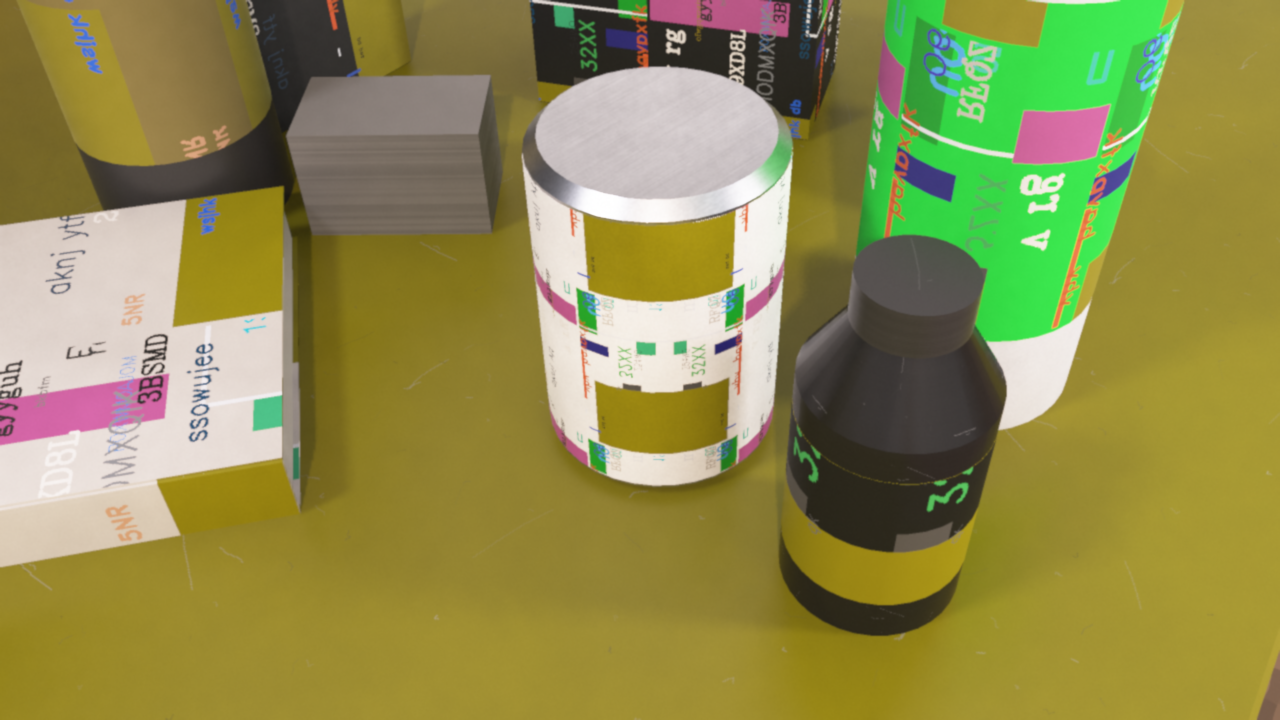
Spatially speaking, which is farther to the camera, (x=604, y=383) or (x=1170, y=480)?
(x=1170, y=480)

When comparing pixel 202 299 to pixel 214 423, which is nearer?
pixel 214 423

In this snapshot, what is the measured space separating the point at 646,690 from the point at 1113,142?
194mm

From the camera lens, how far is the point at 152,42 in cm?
41.1

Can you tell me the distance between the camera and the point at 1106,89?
0.303 m

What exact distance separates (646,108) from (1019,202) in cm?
10.6

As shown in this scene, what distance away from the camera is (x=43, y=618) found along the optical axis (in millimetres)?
344

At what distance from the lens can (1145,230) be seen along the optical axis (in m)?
0.464

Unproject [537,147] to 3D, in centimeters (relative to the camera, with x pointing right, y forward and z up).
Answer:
(-2.7, 31.8, 5.7)

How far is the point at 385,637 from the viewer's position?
1.104ft

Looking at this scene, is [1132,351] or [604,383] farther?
[1132,351]

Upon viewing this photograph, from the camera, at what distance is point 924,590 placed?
32.1 cm

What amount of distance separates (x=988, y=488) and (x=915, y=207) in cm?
9.3

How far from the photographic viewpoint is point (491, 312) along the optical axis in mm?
438

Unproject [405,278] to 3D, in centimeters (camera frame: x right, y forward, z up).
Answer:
(-8.9, 45.3, 3.1)

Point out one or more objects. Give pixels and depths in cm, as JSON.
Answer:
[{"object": "bottle", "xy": [890, 441], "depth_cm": 28.1}]

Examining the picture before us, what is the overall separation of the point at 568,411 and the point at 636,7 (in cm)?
21.0

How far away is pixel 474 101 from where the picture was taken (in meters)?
0.457
